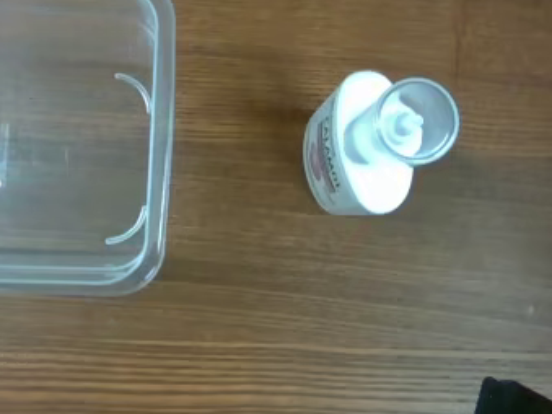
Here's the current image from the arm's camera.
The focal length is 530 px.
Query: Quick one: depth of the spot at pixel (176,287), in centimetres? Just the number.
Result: 30.9
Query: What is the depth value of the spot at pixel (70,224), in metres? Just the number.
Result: 0.301
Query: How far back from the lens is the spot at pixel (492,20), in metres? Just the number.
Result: 0.337
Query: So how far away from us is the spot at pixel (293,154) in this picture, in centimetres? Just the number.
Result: 32.0
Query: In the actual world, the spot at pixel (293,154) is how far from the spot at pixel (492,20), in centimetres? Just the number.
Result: 15.1
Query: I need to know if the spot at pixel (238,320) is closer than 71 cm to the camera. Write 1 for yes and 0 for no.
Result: 1
